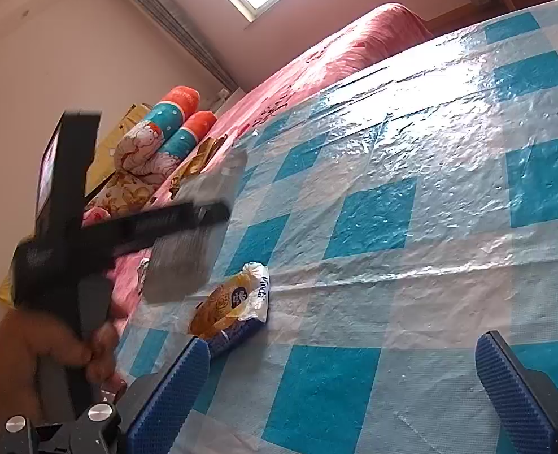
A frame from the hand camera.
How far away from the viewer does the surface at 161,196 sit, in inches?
70.2 in.
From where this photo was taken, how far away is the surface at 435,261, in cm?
15.2 cm.
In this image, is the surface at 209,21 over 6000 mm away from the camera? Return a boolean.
False
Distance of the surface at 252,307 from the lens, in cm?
21.3 cm.
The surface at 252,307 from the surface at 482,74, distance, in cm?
24.6 cm.
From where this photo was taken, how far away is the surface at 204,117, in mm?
2331 mm.
